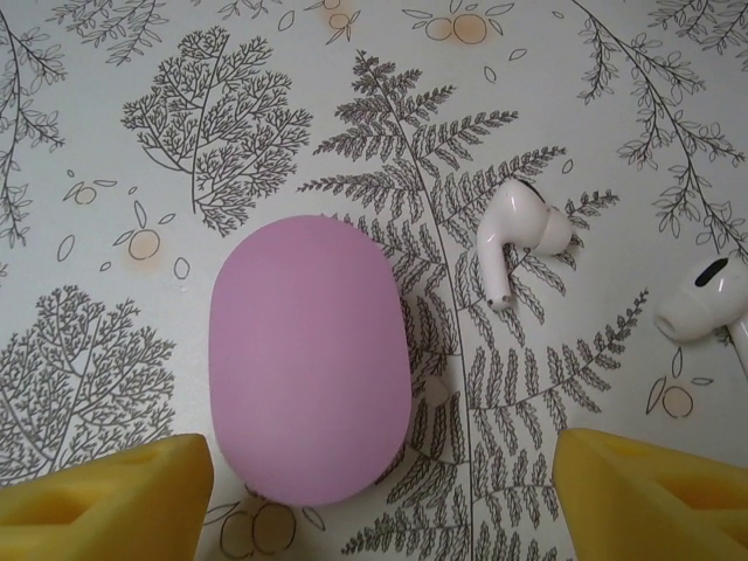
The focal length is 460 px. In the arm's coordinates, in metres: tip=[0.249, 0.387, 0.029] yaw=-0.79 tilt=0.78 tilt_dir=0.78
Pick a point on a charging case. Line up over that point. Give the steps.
Charging case: pixel (310, 355)
Where the gripper would land: (383, 454)
Offset right in the image ≈ -0.014 m
Offset up in the image ≈ 0.018 m
Image right, in the arm's axes = (cos(yaw), sin(yaw)) = (cos(-0.79), sin(-0.79)) = (0.704, -0.710)
Image up, in the arm's axes = (-sin(yaw), cos(yaw)) = (0.710, 0.704)
Move = offset right × image right + offset up × image up = -0.014 × (0.704, -0.710) + 0.018 × (0.710, 0.704) = (0.003, 0.023) m
Target = tip + move = (0.249, 0.387) + (0.003, 0.023) = (0.252, 0.410) m
Distance to move = √(0.003² + 0.023²) = 0.023 m
Already lined up (within 0.02 m)? 0.023 ≥ 0.02, so no
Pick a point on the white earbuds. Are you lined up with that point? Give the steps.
White earbuds: pixel (514, 234)
Where the gripper would land: (383, 454)
Offset right in the image ≈ 0.034 m
Offset up in the image ≈ 0.052 m
Image right, in the arm's axes = (cos(yaw), sin(yaw)) = (cos(-0.79), sin(-0.79)) = (0.704, -0.710)
Image up, in the arm's axes = (-sin(yaw), cos(yaw)) = (0.710, 0.704)
Move = offset right × image right + offset up × image up = 0.034 × (0.704, -0.710) + 0.052 × (0.710, 0.704) = (0.061, 0.012) m
Target = tip + move = (0.249, 0.387) + (0.061, 0.012) = (0.310, 0.399) m
Distance to move = √(0.061² + 0.012²) = 0.062 m
Lined up (within 0.02 m)? 0.062 ≥ 0.02, so no
